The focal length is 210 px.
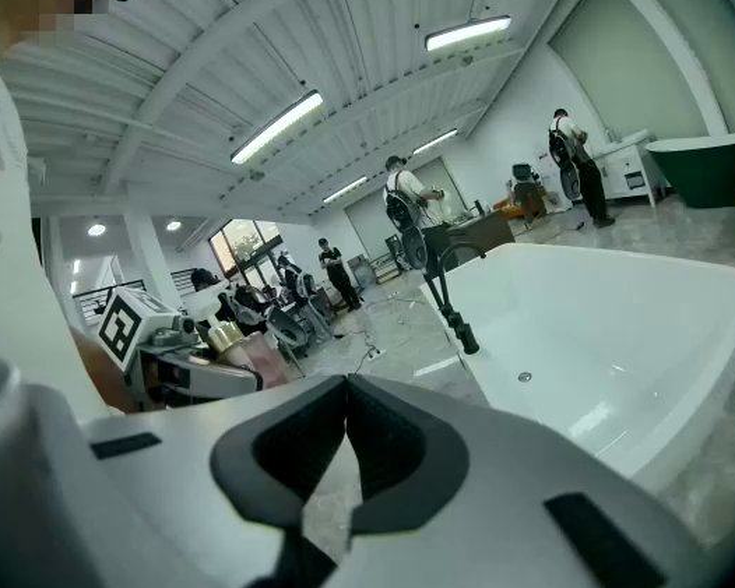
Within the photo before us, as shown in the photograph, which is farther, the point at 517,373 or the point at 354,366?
the point at 354,366

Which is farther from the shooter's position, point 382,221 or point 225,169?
point 382,221

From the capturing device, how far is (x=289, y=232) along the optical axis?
435.2 cm

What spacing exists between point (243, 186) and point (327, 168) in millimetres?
1731

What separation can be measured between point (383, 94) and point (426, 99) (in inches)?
46.03

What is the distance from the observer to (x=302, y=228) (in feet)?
14.374

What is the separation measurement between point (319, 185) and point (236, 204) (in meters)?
1.913

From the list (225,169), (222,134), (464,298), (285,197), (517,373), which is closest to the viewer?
(517,373)

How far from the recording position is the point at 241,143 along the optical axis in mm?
1910

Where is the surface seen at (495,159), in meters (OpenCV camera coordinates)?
(3.151, -3.154, 4.120)

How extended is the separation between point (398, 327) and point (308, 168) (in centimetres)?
317.9

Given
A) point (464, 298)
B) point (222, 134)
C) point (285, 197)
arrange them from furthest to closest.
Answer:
1. point (285, 197)
2. point (222, 134)
3. point (464, 298)

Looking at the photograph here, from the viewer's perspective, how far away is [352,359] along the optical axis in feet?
7.498

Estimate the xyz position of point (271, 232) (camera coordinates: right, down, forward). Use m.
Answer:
(-2.073, -1.319, 4.177)

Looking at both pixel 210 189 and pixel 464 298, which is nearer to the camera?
pixel 464 298

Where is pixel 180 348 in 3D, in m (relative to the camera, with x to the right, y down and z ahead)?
(-0.200, 0.064, 0.179)

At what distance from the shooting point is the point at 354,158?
3884mm

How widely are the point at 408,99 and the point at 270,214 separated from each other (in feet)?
11.133

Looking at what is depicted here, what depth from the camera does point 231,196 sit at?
111.01 inches

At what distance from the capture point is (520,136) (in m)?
3.019

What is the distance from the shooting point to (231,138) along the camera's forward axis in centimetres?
175.5

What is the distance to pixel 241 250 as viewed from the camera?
13.494ft

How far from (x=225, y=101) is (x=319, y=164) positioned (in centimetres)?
229.2
